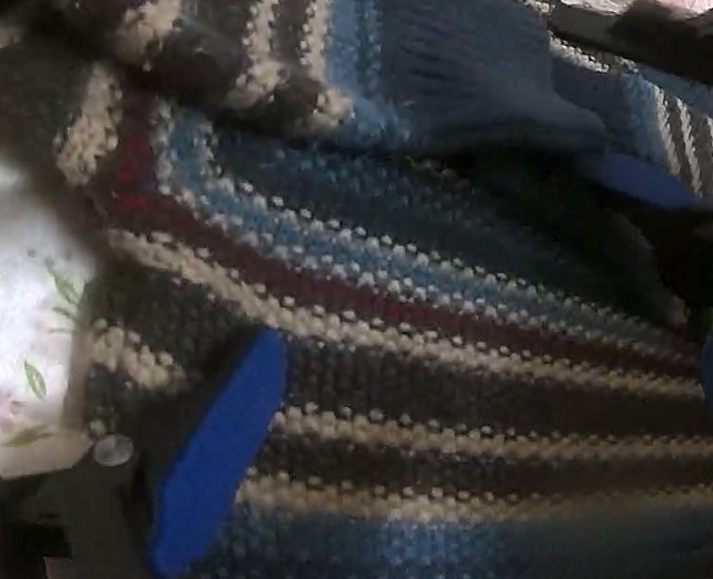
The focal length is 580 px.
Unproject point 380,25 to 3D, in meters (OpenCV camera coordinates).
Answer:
(0.005, -0.081, 0.165)

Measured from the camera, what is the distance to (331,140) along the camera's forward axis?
0.14 metres

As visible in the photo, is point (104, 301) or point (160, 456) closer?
point (160, 456)

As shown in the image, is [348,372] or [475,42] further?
[475,42]

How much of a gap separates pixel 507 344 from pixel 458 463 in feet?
0.12

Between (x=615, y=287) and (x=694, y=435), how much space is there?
6.0 centimetres

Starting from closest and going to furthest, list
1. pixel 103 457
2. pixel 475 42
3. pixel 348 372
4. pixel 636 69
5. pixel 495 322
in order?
pixel 103 457 < pixel 348 372 < pixel 495 322 < pixel 475 42 < pixel 636 69

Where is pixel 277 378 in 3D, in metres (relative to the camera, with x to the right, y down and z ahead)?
(-0.016, 0.018, 0.114)

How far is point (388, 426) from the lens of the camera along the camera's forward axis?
0.416 feet

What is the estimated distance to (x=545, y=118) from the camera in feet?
0.54

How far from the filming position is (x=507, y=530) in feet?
0.43

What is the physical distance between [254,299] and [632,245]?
0.13m

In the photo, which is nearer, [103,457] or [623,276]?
[103,457]

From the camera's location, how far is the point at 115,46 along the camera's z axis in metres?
0.11

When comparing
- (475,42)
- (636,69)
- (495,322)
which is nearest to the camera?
(495,322)

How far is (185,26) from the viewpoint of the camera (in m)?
0.11

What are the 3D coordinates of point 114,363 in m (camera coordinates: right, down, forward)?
(-0.047, 0.016, 0.104)

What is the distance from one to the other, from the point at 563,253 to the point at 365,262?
74 mm

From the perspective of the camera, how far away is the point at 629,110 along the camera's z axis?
224 mm

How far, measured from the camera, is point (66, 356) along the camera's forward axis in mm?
104

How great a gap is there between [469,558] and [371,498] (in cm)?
2.9

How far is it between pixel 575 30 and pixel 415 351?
0.10m

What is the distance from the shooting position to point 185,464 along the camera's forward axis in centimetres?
8.3
